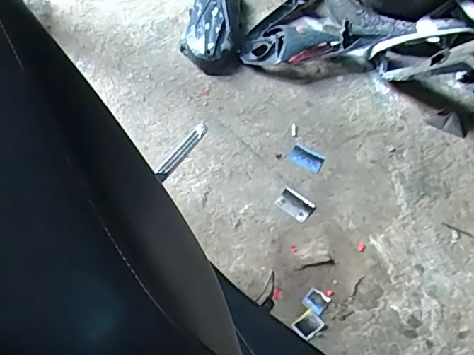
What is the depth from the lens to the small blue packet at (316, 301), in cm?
110.1
